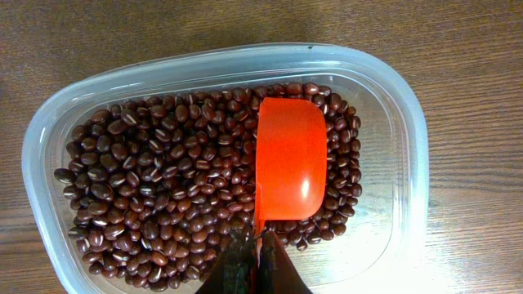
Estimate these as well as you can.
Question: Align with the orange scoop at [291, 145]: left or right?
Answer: right

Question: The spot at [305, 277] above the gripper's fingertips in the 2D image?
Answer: No.

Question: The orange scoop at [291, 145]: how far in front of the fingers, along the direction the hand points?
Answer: 2.8 centimeters.

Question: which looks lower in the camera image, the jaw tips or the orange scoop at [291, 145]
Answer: The jaw tips.

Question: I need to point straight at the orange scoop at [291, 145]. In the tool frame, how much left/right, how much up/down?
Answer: Right 1.3 centimeters, up 2.6 centimeters.

